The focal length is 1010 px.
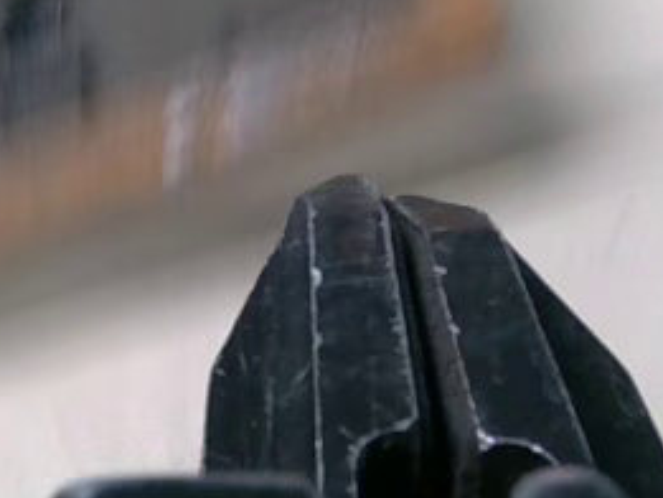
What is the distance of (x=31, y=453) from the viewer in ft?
0.649

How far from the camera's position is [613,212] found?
0.723 feet

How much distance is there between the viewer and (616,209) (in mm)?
221

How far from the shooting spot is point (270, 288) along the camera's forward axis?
0.080 meters

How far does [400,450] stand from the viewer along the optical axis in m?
0.066

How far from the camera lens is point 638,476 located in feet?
0.218

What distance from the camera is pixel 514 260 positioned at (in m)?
0.081

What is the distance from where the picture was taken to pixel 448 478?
0.068 meters

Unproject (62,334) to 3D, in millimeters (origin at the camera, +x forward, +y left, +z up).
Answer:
(206, 55, -17)

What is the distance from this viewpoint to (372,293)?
7.6 centimetres
